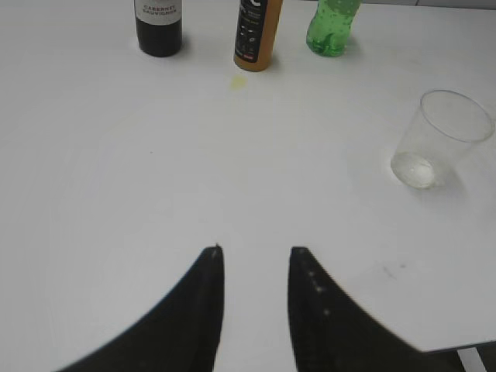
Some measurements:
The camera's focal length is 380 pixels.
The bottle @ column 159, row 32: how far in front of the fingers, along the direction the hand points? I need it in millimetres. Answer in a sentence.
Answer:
In the pointing direction, the distance still to close between the jaws and the bottle @ column 159, row 32 is 423 mm.
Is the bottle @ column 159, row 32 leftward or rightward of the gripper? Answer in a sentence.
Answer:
Relative to my fingers, the bottle @ column 159, row 32 is on my left.
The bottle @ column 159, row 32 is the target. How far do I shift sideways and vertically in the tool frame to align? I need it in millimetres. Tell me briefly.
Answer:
Move 123 mm to the left and 71 mm up.
